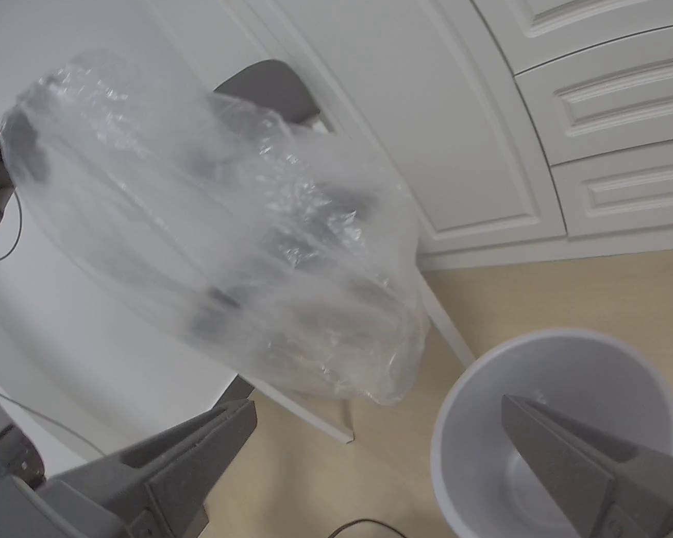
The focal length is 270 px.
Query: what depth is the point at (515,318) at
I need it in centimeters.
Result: 51.2 centimeters.
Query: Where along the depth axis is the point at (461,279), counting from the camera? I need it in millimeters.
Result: 727 millimeters.
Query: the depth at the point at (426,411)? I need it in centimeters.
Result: 49.9 centimeters.
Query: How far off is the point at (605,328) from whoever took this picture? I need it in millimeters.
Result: 341 millimeters.
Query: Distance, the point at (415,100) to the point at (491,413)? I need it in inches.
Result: 22.2 inches.
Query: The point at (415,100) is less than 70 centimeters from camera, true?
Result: Yes.
